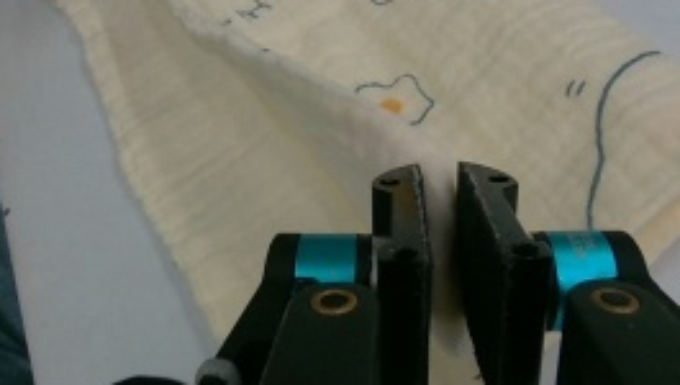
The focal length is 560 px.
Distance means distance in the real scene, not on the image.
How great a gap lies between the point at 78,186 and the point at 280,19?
0.10 metres

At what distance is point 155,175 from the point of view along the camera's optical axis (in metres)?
0.20

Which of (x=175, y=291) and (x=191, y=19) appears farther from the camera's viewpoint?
(x=191, y=19)

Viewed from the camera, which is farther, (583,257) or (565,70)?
(565,70)

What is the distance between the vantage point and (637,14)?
17.7 centimetres

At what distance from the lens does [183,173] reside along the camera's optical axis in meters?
0.19

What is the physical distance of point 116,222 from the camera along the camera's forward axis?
0.19 metres

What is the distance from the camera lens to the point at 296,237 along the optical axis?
0.09m

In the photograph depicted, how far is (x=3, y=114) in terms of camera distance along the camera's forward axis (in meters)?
0.24

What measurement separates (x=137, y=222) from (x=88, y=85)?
3.17 inches

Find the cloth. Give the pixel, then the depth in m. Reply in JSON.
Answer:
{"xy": [481, 26], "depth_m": 0.192}

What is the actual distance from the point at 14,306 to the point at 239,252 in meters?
0.20

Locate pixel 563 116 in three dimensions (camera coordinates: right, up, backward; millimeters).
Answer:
(67, 23, -162)

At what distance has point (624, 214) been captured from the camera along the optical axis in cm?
14.0

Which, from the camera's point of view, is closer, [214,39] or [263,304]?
[263,304]

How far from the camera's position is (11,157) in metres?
0.22

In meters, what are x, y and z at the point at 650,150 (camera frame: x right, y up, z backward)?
(0.086, 0.012, -0.148)

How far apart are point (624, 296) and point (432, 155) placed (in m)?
0.07
